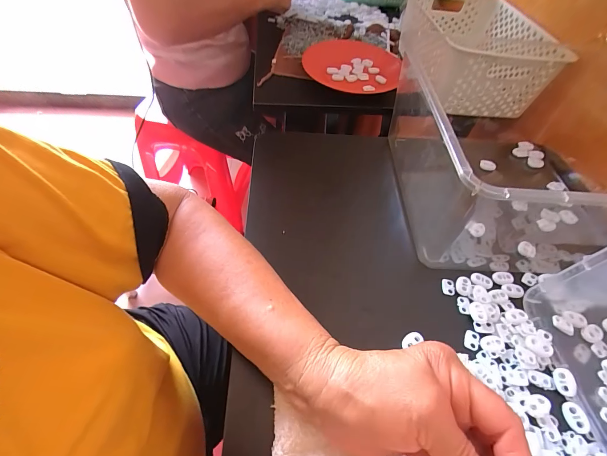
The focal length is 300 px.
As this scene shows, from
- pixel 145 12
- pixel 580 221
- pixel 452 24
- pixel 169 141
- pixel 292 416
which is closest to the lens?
pixel 292 416

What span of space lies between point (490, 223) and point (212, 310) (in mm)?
345

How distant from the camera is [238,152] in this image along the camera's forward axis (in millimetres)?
851

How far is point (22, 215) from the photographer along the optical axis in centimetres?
17.8

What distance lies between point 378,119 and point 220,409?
690mm

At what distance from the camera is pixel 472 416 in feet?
0.574

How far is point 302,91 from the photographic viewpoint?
1.850 ft

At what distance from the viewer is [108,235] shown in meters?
0.230

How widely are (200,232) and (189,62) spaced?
58.9cm

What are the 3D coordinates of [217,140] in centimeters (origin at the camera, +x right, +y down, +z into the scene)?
(-23.6, -23.9, 82.9)

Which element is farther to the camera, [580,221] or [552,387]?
[580,221]

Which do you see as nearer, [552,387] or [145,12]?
[552,387]

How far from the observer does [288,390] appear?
0.208m

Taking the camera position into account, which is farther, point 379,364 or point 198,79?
point 198,79

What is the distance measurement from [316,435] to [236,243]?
161 millimetres

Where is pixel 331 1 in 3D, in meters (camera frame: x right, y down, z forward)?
(0.079, -0.643, 0.855)

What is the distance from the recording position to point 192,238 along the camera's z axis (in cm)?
26.9

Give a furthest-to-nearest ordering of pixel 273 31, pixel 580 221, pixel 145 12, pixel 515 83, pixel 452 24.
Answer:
pixel 273 31 → pixel 452 24 → pixel 145 12 → pixel 515 83 → pixel 580 221

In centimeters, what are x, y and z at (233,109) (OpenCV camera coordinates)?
(-17.7, -30.0, 76.1)

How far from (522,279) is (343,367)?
0.275 metres

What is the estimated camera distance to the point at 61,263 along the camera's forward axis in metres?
0.204

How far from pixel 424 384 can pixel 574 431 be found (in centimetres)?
19.3

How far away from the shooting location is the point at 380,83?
0.595m
